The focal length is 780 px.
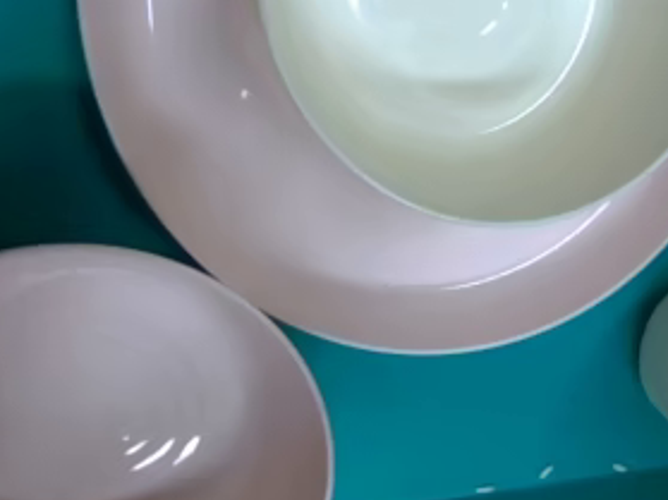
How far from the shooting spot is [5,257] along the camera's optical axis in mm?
180

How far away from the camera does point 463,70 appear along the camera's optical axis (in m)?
0.219

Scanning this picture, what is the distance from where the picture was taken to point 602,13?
0.218m

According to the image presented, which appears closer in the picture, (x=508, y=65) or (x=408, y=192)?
(x=408, y=192)

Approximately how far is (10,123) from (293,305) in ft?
0.284

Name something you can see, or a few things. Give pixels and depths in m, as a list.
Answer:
- white bowl (503, 10): 0.217 m
- small pink bowl (61, 441): 0.218 m
- pink plate (216, 190): 0.210 m

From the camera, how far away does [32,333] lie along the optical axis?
20.8 cm

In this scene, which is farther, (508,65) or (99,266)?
(508,65)

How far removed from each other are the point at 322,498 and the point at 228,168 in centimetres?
9.0

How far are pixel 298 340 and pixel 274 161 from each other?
0.186 feet

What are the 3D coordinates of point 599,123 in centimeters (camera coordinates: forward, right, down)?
(20.8, 7.2, -3.4)

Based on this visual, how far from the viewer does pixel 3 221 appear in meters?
0.213

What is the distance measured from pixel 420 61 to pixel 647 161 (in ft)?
0.220

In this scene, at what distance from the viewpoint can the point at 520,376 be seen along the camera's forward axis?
254 mm

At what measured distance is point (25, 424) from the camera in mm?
214

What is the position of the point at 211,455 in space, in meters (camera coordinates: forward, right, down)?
(0.224, -0.035, 0.060)

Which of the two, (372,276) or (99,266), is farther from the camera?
(372,276)

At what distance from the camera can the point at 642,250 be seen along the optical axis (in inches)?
9.03
